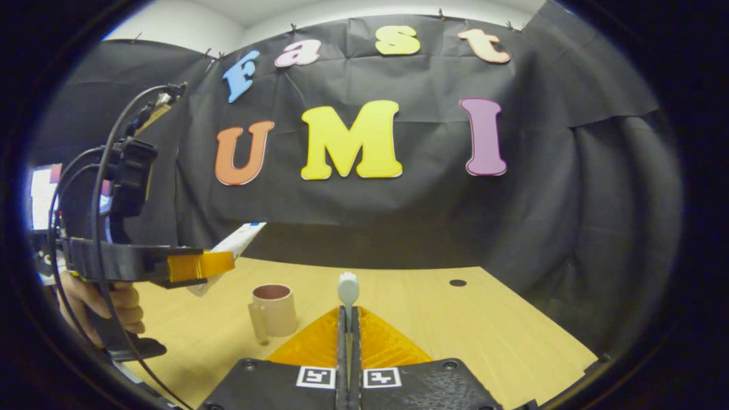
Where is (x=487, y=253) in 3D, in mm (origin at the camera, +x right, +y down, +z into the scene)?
(420, 182, 657)

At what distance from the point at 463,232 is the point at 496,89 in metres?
0.608

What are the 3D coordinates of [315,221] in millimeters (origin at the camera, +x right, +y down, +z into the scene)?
(-166, 64, 736)

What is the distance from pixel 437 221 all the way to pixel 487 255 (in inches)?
9.24

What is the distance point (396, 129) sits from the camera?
700 mm

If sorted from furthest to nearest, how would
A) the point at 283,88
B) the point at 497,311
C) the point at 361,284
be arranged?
the point at 283,88 > the point at 361,284 > the point at 497,311

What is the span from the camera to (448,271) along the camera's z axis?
660 millimetres

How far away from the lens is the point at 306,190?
0.748 meters

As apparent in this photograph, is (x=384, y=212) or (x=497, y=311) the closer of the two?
(x=497, y=311)

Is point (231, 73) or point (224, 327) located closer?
point (224, 327)

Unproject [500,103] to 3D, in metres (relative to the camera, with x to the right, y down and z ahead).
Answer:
(0.483, -0.408, 0.596)

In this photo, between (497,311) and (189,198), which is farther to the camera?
(189,198)

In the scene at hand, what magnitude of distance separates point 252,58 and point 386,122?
990 mm

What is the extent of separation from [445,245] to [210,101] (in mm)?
1426

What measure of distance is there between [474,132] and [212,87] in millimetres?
1408

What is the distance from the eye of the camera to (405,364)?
7.2 cm

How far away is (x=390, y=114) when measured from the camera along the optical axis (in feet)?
2.323

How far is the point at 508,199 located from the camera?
2.027ft

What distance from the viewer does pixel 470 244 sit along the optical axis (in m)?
0.665

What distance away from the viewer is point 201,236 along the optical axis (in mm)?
819

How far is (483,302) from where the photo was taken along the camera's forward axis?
0.432 metres

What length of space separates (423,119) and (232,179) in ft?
2.592

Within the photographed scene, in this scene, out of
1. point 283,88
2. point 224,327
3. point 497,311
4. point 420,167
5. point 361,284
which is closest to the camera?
point 224,327
